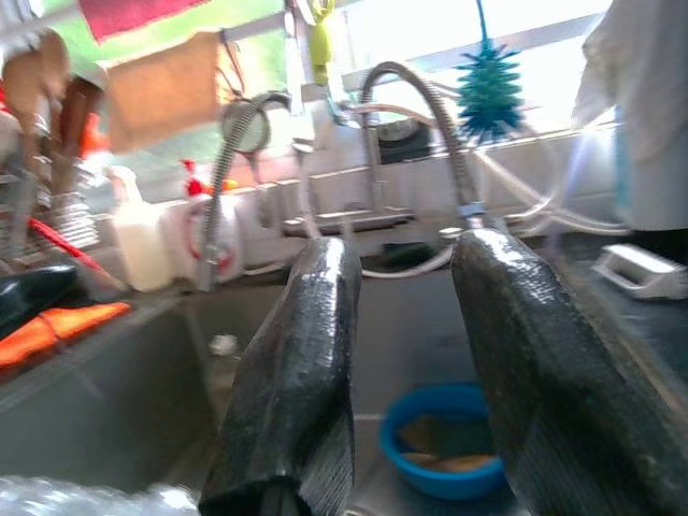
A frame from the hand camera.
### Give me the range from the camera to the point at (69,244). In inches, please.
26.2

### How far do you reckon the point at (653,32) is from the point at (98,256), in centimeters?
76.5

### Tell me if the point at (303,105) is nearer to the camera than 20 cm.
No

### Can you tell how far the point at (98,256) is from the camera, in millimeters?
689

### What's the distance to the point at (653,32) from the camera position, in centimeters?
35.0

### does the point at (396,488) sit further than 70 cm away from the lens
No

